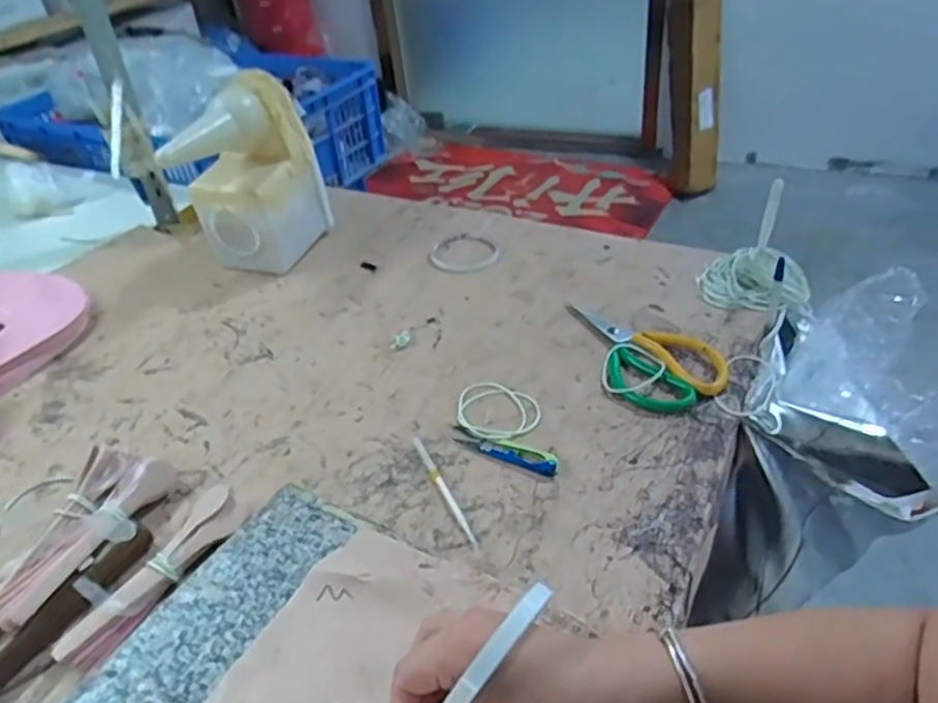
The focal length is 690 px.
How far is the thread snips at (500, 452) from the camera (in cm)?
60.3
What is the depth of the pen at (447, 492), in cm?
56.8
